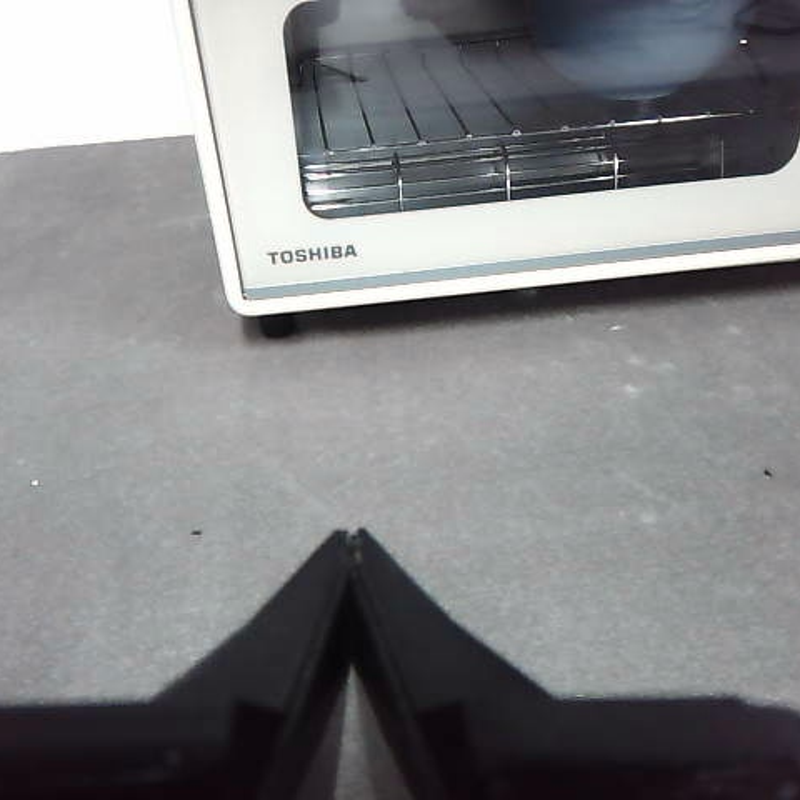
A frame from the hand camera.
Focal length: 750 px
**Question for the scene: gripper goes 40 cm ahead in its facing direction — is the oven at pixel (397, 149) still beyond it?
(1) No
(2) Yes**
(1)

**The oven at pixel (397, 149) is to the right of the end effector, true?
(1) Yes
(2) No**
(1)

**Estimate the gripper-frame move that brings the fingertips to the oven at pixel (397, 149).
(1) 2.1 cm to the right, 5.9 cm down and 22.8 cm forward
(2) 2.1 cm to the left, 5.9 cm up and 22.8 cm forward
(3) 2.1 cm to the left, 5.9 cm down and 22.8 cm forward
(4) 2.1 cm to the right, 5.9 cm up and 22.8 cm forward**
(4)

